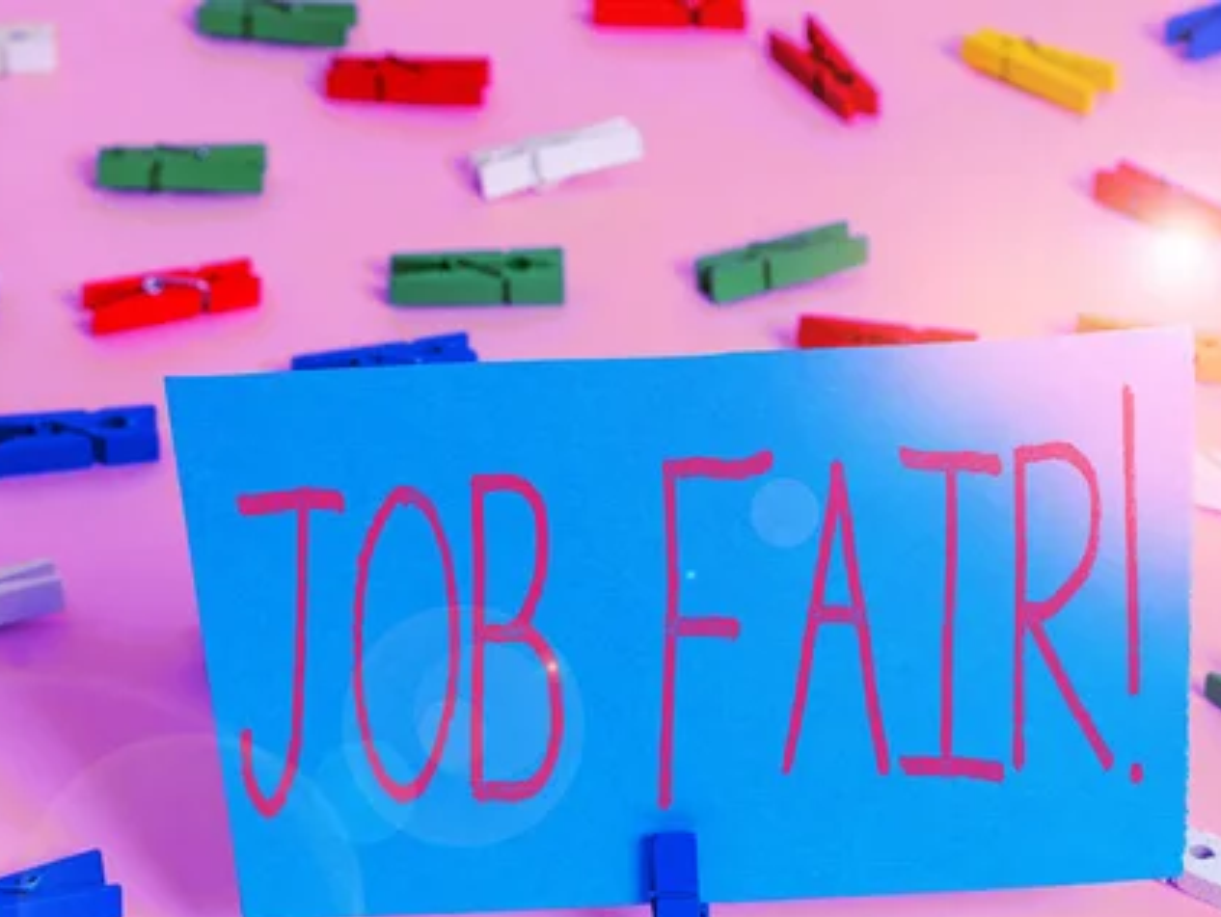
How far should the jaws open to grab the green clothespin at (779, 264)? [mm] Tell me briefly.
The breadth of the green clothespin at (779, 264) is about 9mm.
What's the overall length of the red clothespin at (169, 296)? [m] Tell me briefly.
Tip to tip, the red clothespin at (169, 296) measures about 0.034m.
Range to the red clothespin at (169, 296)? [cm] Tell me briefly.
Along the camera's viewing axis, the red clothespin at (169, 296) is 67.3cm out.
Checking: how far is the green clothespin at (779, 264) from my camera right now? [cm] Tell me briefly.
Measured from the camera, the green clothespin at (779, 264) is 68.1cm away.
